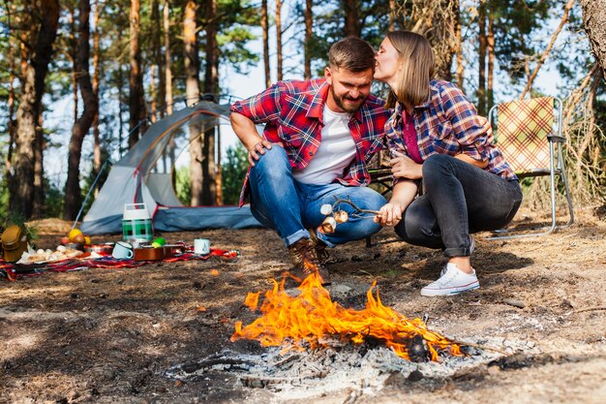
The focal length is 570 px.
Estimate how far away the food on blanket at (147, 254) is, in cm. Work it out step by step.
Opposite edges: (133, 254), (164, 254)
Physical size ~ 25.9 cm
Apparent size = 164 - 133 = 31 px
Distance = focal length * physical size / apparent size = 570 * 25.9 / 31 = 476.2 cm
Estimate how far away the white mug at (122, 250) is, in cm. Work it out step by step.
Opposite edges: (111, 253), (133, 253)
Physical size ~ 19.5 cm
Apparent size = 133 - 111 = 22 px
Distance = focal length * physical size / apparent size = 570 * 19.5 / 22 = 505.2 cm
